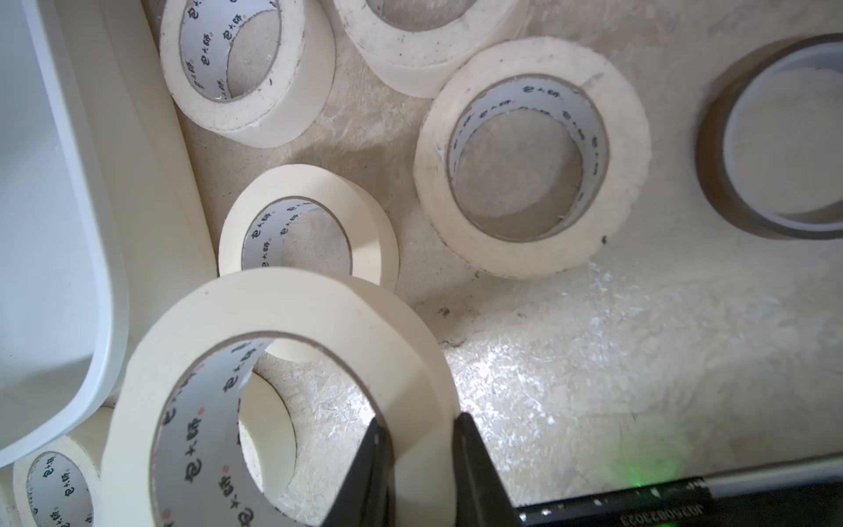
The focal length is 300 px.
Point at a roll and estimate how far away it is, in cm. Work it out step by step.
Location: (542, 73)
Edge pixels: (431, 107), (631, 207)
Size in the image = sqrt((631 - 431)**2 + (207 - 107)**2) = 224 px
Real size ~ 11.4 cm
Depth = focal length * real size / size in the image = 300 * 11.4 / 224 = 15.3 cm
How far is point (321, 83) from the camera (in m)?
0.205
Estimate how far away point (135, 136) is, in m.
0.188
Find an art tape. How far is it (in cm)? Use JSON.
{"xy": [414, 59], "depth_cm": 16.7}
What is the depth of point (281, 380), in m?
0.237
